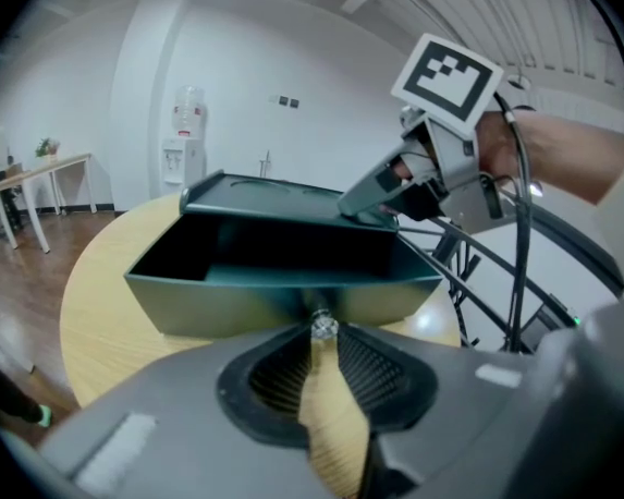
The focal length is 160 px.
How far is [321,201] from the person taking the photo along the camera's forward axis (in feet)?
0.665

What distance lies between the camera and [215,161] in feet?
4.521

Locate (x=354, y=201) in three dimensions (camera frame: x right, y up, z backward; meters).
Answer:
(0.041, 0.047, -0.151)

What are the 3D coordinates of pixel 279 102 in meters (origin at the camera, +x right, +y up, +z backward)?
(-0.321, 1.396, -1.240)

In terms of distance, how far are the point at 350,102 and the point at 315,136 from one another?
55.0 cm

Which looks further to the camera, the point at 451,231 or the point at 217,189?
the point at 451,231

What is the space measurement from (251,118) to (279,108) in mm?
286

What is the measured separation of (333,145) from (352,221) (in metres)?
1.839

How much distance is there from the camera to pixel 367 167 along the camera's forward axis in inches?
72.87

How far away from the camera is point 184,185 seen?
1142mm

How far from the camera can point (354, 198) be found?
149 millimetres

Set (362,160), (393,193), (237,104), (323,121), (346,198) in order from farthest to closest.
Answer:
(362,160), (323,121), (237,104), (346,198), (393,193)

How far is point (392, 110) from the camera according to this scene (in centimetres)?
148.8

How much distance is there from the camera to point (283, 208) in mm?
157

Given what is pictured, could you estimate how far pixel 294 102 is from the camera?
4.178 ft

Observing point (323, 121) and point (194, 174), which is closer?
point (194, 174)

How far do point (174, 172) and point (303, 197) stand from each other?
5.152 feet

